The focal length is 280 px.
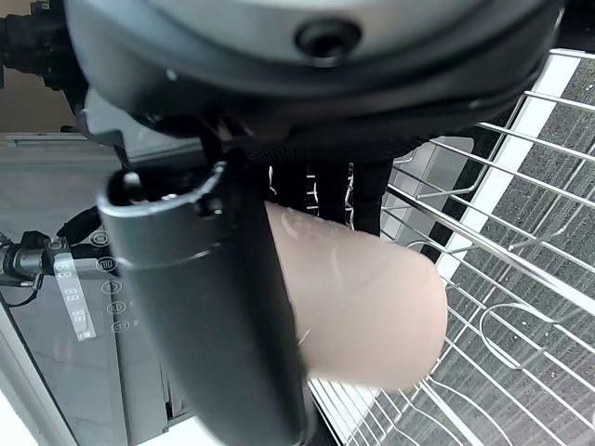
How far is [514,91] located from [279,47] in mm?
46

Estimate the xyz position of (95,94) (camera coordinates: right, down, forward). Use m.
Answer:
(-0.038, -0.026, 0.053)

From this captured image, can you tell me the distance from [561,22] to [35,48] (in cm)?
24.2

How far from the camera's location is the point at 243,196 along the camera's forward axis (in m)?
0.061

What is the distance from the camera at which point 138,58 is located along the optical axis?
0.044 meters

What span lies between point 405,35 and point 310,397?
0.105m

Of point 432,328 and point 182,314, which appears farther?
point 432,328

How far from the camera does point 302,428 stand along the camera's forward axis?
0.089 meters

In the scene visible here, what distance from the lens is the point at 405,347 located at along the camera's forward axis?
4.24 inches

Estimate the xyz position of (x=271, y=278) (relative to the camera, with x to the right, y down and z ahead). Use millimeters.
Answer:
(-6, 12, 70)

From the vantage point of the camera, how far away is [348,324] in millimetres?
100

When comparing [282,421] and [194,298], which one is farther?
[282,421]

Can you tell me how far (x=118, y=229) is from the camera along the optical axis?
54 millimetres

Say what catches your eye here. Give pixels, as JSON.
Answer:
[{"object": "cup", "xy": [363, 307]}]

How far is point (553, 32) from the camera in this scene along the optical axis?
1.89 inches

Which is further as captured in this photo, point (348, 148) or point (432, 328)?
point (432, 328)

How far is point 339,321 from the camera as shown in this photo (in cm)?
9.9
